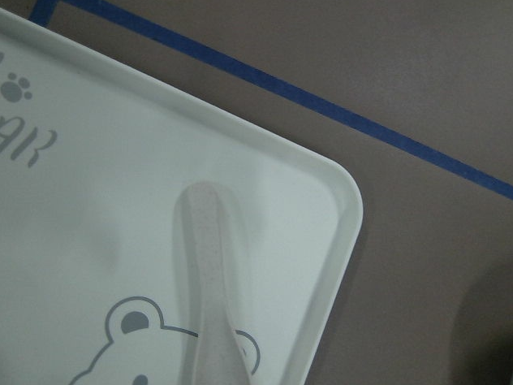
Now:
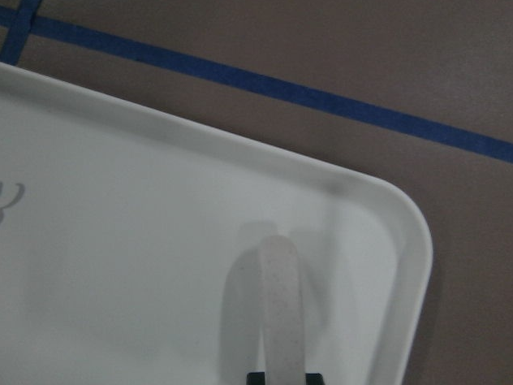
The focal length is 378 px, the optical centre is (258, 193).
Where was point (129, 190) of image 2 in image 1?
[141, 147]
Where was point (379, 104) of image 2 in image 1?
[337, 103]
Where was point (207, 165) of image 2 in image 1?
[205, 134]
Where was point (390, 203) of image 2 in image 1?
[338, 178]
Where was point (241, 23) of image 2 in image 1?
[240, 22]
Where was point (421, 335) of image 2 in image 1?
[347, 272]
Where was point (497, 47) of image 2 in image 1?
[424, 72]
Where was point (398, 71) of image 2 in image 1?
[353, 80]
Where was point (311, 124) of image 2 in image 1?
[286, 112]
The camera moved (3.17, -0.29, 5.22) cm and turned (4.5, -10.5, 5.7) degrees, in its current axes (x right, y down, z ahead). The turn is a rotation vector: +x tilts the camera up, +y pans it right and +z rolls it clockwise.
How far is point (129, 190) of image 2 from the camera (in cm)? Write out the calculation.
Match in image 1: (141, 147)
Lens distortion: small
With the camera's turn undone = (141, 147) rotated by (-4.5, 10.5, -5.7) degrees = (212, 186)
Parallax in x = 212 - 129 = 83 px
Pixels from centre = 212 - 258 = -46 px
Depth = (focal length × move right - pixels from centre × move ahead) / parallax = (378 × 3.17 - (-46) × 5.22) / 83 = (1198.26 - (-240.12)) / 83 = 1438.38 / 83 = 17.3 cm
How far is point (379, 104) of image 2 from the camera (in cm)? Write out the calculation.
Match in image 1: (337, 103)
Lens distortion: small
With the camera's turn undone = (337, 103) rotated by (-4.5, 10.5, -5.7) degrees = (402, 119)
Parallax in x = 402 - 379 = 23 px
Pixels from centre = 402 - 258 = 144 px
Depth = (focal length × move right - pixels from centre × move ahead) / parallax = (378 × 3.17 - 144 × 5.22) / 23 = (1198.26 - 751.68) / 23 = 446.58 / 23 = 19.4 cm
